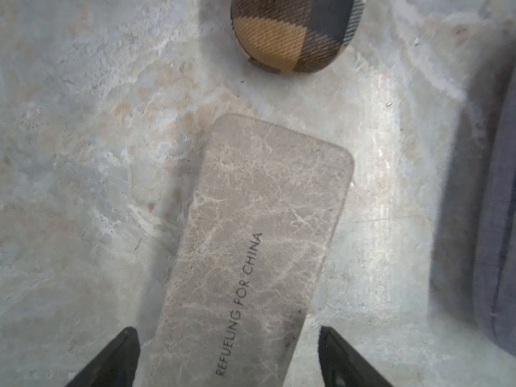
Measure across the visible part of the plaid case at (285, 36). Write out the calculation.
Actual size ≈ 5.2 cm
Edge pixels: (236, 36), (353, 36)
Size in the image = 353 - 236 = 117 px
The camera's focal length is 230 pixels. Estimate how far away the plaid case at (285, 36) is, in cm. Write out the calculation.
Depth = focal length × actual size / size in the image = 230 × 5.2 / 117 = 10.2 cm
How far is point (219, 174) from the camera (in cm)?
10.0
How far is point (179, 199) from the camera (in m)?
0.136
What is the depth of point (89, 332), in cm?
14.6
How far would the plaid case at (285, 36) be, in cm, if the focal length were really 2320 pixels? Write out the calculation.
Depth = focal length × actual size / size in the image = 2320 × 5.2 / 117 = 103.1 cm
